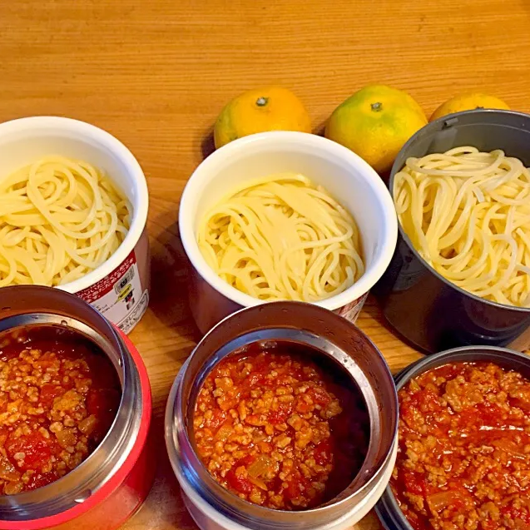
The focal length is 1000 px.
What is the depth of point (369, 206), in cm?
47.8
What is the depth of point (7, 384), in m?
0.43
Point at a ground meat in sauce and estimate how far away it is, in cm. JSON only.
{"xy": [27, 411], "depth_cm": 42.7}
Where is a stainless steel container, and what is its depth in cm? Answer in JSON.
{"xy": [245, 514], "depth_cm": 39.3}
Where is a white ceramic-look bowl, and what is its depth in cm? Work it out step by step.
Location: (280, 161)
Opposite edges: (180, 231), (388, 193)
Size in pixels = √((388 - 180)² + (231 - 193)²) = 211 px
True size ≈ 10.1 cm
Distance from the camera = focal length · true size / size in pixels = 1000 · 10.1 / 211 = 47.9 cm
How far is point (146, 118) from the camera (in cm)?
57.7
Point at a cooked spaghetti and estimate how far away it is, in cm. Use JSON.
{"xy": [44, 224], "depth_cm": 48.8}
